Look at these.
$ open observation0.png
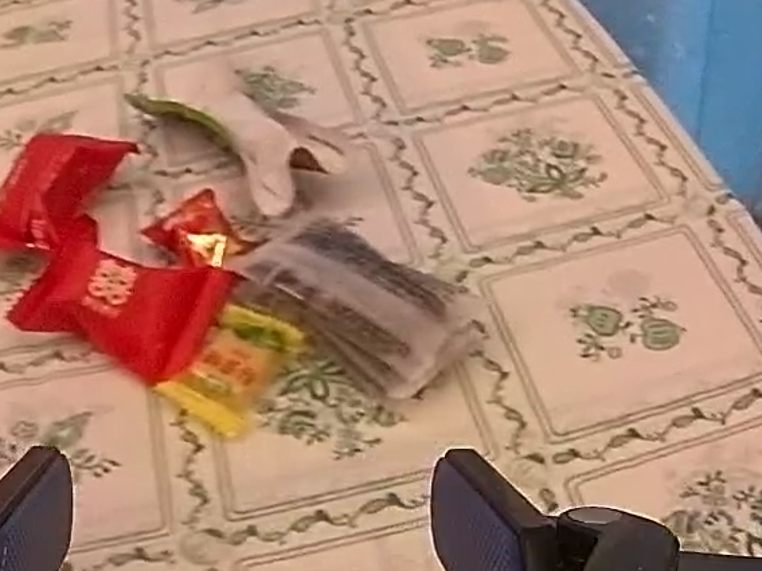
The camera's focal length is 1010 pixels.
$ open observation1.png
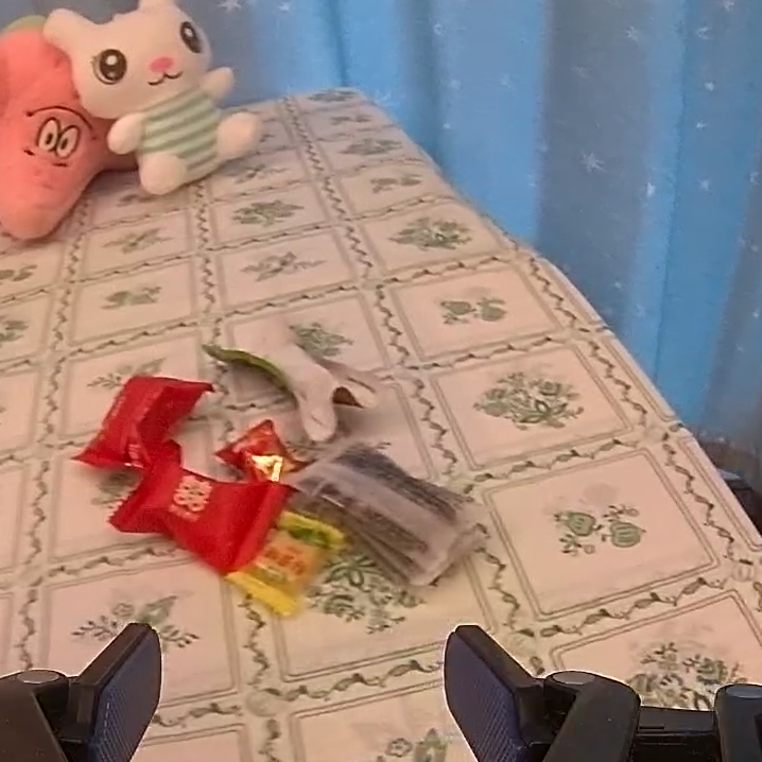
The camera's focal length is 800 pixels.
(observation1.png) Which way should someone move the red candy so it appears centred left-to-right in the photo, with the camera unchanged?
right
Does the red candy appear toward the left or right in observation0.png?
left
